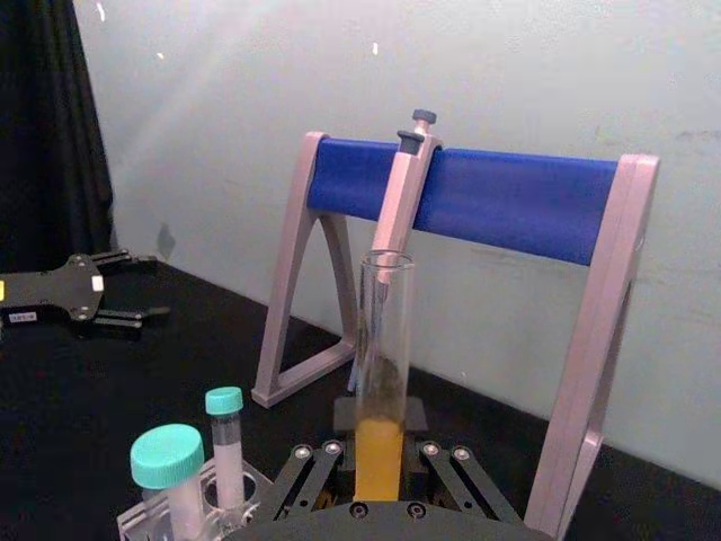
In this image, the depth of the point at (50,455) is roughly 38.8 centimetres.
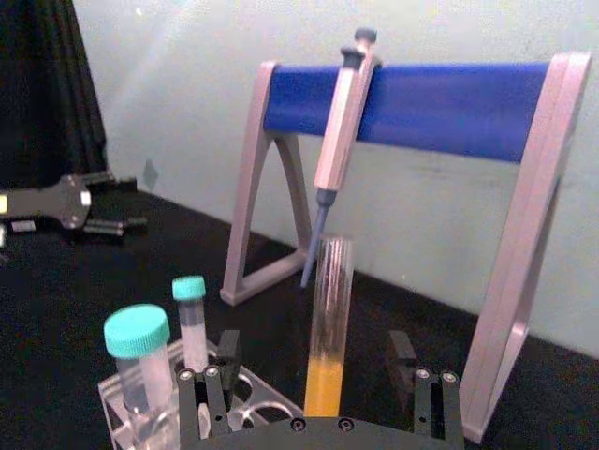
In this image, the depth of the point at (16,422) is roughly 29.7 centimetres.
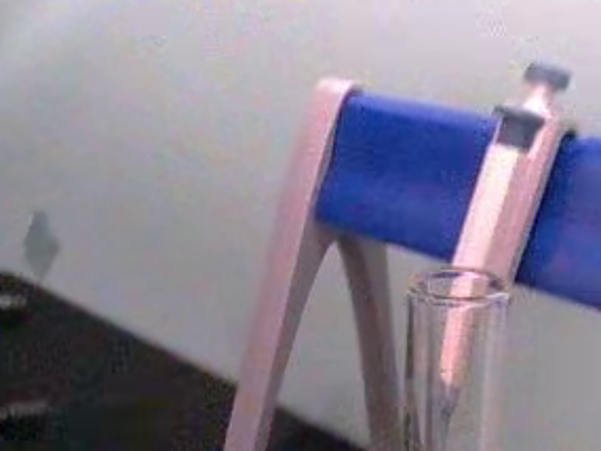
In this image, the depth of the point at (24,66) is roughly 86.6 centimetres.
